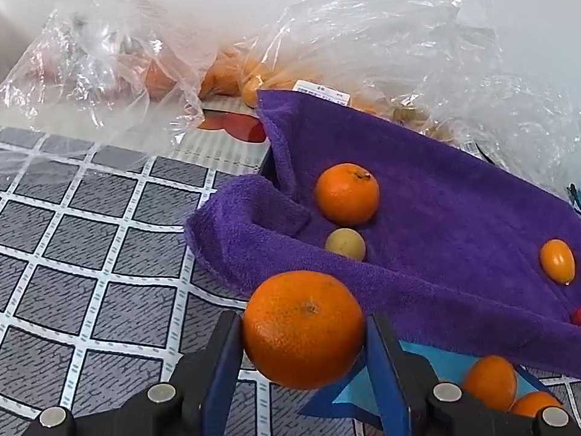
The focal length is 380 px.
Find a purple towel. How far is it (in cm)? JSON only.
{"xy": [455, 236], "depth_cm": 28.0}
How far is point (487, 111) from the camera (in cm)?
39.4
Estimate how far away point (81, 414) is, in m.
0.114
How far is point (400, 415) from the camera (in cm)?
7.0
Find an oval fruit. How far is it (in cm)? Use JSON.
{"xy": [303, 324], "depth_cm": 10.4}
